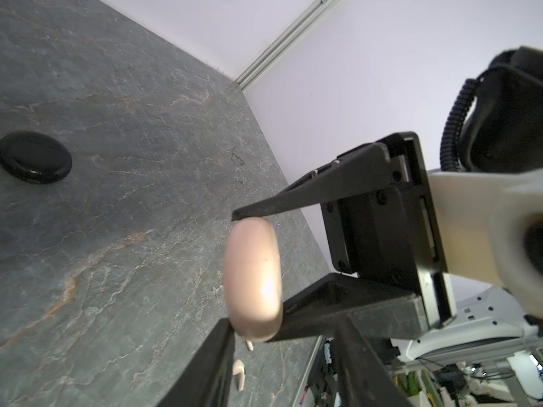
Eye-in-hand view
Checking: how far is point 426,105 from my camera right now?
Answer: About 61.2 cm
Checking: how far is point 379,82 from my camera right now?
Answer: About 65.4 cm
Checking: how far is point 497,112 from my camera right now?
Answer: About 12.9 cm
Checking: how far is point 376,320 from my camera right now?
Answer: About 10.7 cm
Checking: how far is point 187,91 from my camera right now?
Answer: About 50.8 cm
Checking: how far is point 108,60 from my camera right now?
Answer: About 36.4 cm
